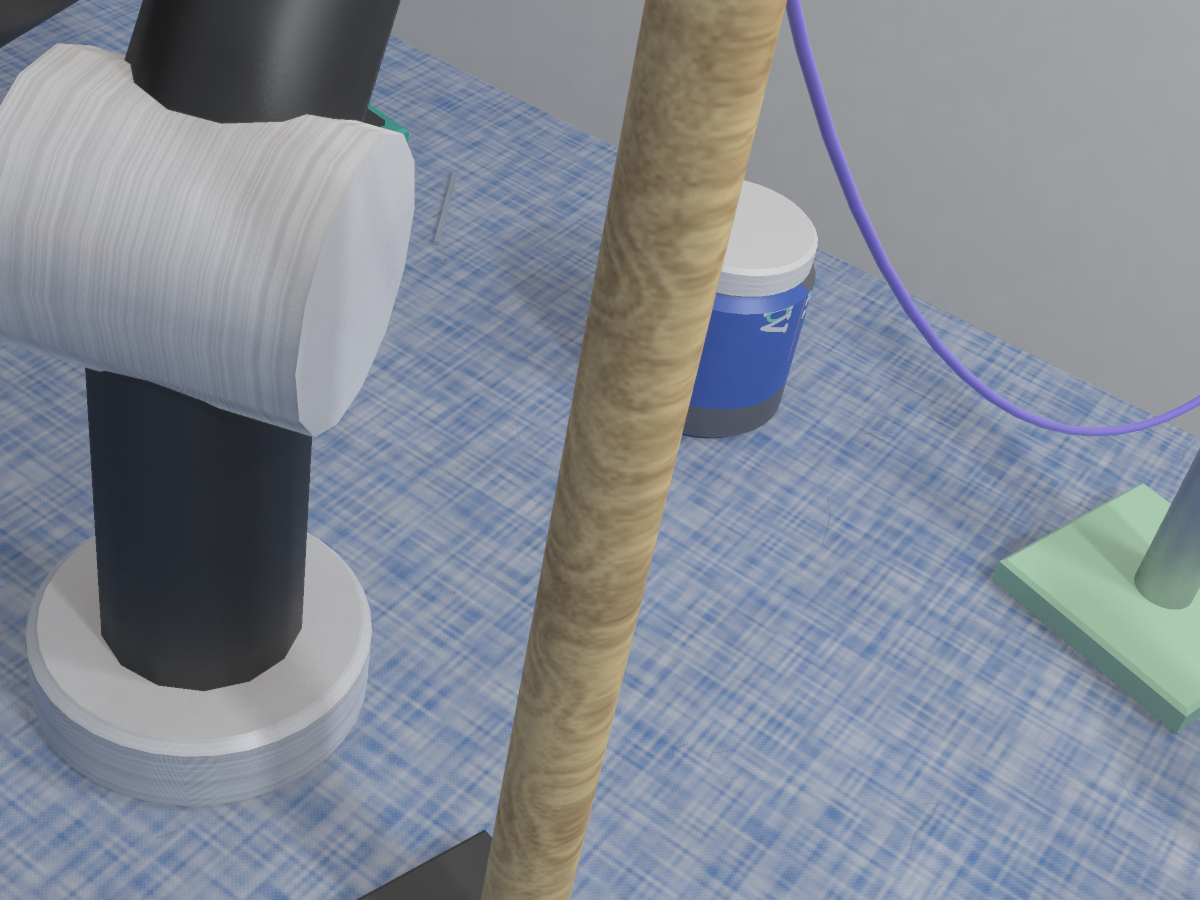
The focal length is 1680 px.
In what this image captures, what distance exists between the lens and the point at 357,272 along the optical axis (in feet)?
1.606

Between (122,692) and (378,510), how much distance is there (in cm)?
16.4

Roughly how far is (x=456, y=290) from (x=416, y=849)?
0.333 meters

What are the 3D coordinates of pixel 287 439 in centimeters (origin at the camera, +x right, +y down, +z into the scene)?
(-9.8, -0.3, 52.7)

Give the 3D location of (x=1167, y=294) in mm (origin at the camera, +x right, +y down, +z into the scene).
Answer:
(369, -101, 1094)

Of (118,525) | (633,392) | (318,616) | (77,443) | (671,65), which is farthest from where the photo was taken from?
(77,443)

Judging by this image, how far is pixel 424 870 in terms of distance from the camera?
563mm

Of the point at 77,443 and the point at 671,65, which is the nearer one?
the point at 671,65

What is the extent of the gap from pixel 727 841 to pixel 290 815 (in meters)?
0.157

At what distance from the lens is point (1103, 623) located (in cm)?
70.5

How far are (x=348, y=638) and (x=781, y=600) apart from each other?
0.638ft

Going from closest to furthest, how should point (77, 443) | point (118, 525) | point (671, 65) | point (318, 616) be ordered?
1. point (671, 65)
2. point (118, 525)
3. point (318, 616)
4. point (77, 443)

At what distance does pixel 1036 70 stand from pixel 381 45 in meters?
0.680

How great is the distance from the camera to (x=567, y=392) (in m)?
0.791

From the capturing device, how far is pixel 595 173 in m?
0.941

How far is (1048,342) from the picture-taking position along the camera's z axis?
3.813 ft

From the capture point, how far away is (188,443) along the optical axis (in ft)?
1.664

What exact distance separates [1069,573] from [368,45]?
0.397 m

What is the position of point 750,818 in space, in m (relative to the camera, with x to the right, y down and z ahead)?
(0.055, 0.136, 0.619)

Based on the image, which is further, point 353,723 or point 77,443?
point 77,443

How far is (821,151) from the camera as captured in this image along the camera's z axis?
1194mm

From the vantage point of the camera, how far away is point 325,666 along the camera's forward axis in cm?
59.7

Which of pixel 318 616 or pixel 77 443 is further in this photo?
pixel 77 443
